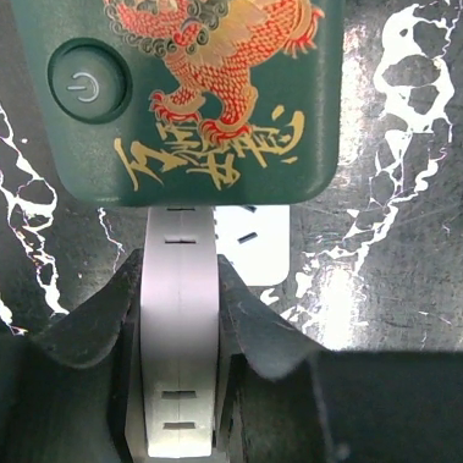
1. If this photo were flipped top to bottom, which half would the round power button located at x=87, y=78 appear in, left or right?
left
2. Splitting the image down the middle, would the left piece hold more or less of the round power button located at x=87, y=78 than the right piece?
more
